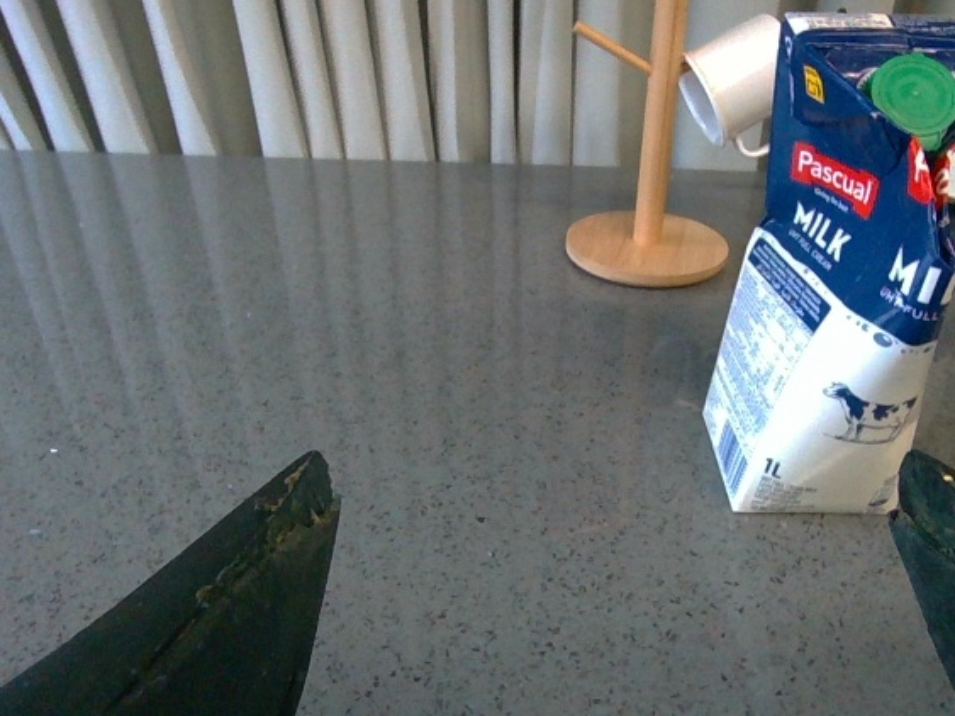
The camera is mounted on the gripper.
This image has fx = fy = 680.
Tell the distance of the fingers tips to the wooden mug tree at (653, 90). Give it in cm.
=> 41.6 centimetres.
